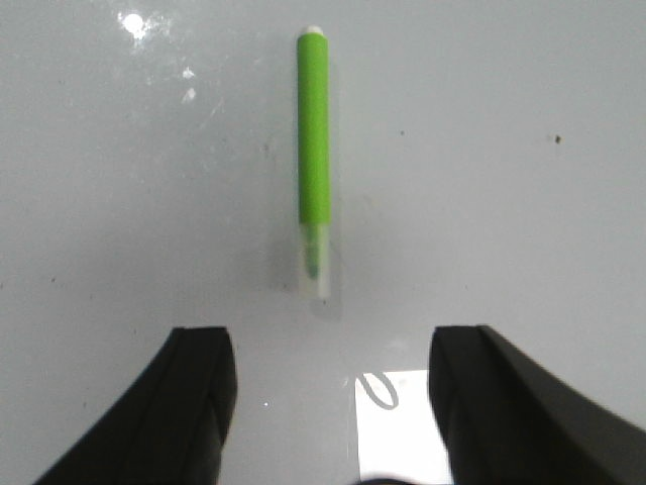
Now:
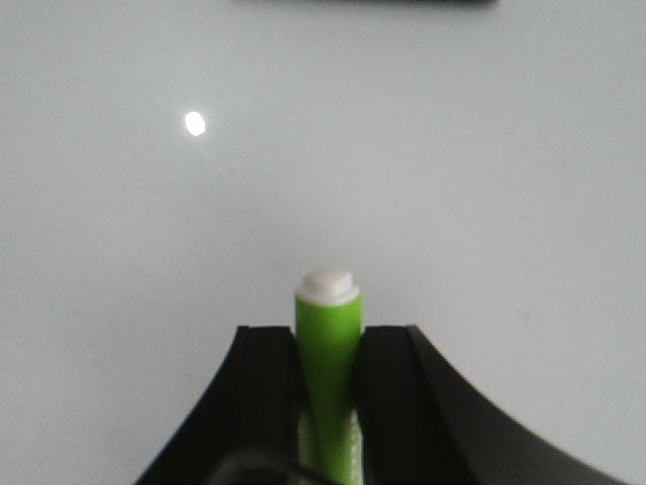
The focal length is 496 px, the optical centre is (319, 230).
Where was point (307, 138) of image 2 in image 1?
out of view
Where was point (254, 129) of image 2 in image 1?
out of view
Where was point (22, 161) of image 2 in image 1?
out of view
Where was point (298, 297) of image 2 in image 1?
moved
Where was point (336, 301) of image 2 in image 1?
moved
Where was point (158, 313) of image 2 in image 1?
[48, 36]
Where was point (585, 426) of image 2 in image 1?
[441, 82]
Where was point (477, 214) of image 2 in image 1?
out of view
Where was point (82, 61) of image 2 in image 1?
out of view
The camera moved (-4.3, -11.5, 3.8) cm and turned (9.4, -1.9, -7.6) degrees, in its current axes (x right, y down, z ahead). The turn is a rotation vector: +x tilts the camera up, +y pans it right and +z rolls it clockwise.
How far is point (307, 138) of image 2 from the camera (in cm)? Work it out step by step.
Same point in image 1: out of view, so can't triangulate
Depth: about 26.6 cm
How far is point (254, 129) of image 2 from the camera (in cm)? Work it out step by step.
Same point in image 1: out of view, so can't triangulate
Depth: about 26.8 cm
